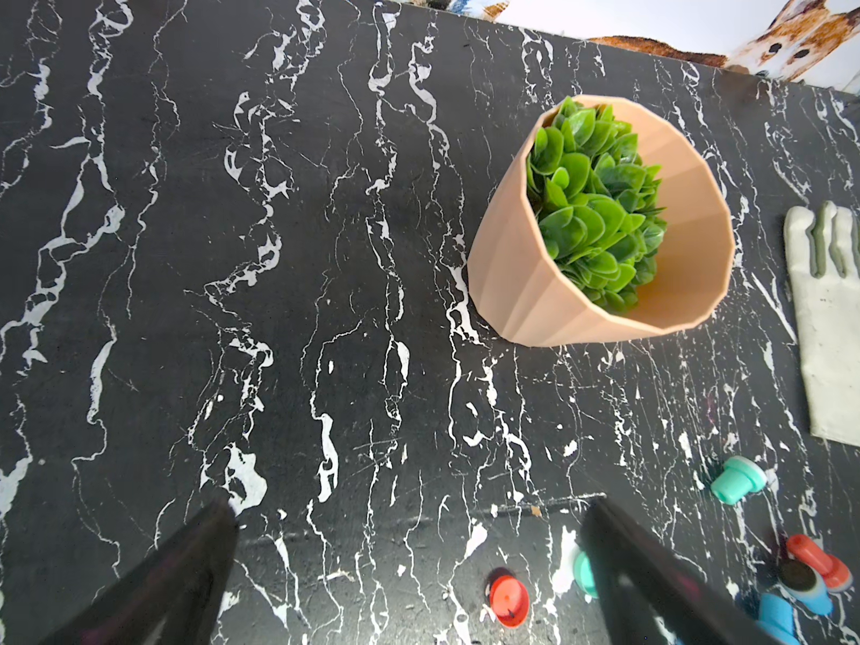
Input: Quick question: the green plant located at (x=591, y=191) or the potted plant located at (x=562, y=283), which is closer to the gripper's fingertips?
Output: the potted plant
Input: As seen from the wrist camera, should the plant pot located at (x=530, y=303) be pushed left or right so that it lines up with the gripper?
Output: left
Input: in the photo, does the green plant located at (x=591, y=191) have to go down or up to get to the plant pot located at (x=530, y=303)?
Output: down
